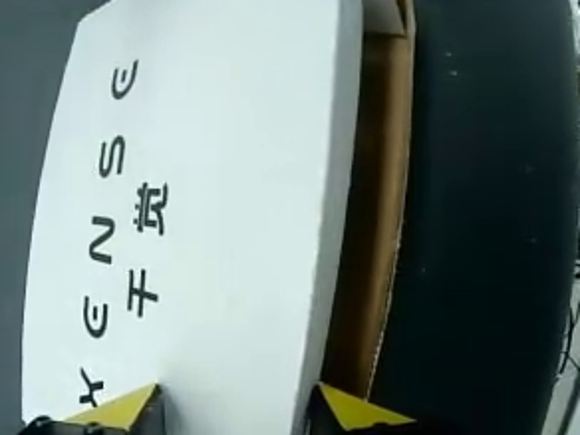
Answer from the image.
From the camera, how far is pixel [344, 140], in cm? 10.5 centimetres.
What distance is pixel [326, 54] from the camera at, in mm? 99 millimetres.
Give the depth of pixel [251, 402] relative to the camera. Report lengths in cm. 9.9 centimetres.
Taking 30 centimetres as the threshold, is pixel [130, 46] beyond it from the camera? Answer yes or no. No.
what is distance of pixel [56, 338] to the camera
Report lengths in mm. 142 millimetres.
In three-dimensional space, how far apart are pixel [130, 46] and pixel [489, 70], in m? 0.134 metres.
